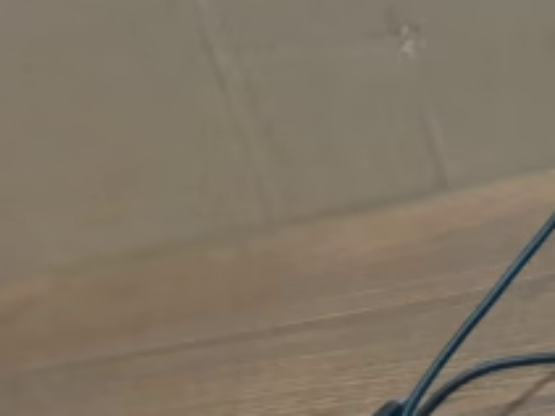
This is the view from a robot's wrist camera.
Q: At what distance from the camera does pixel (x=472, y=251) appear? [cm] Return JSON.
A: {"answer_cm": 53.7}
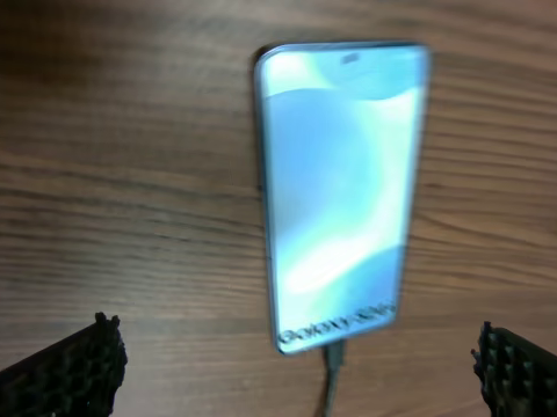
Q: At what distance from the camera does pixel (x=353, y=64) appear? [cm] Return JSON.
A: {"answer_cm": 15.0}
